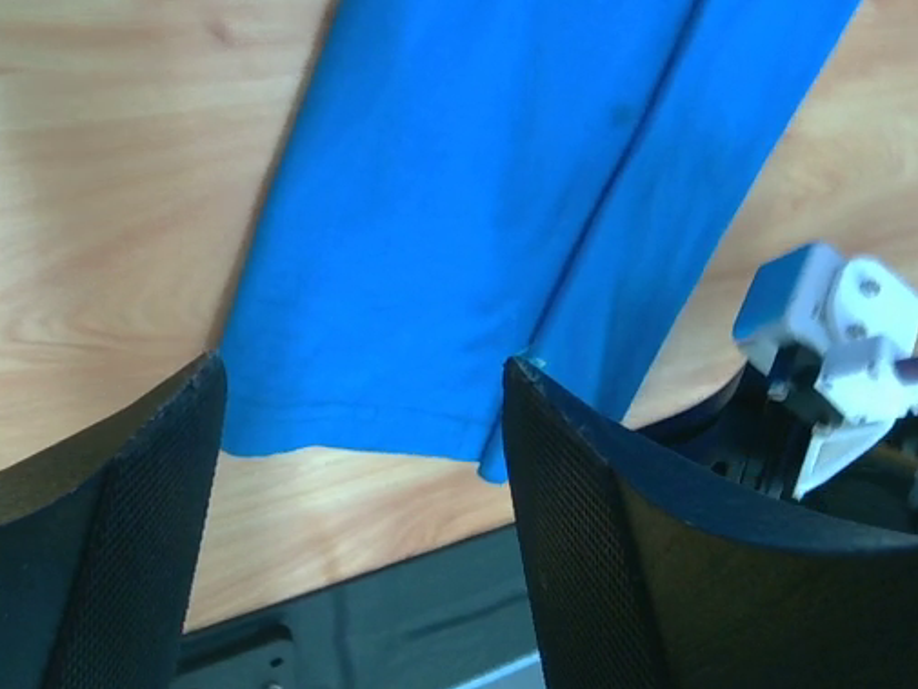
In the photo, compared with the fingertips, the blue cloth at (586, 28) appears higher.
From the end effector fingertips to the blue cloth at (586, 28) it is 174mm.
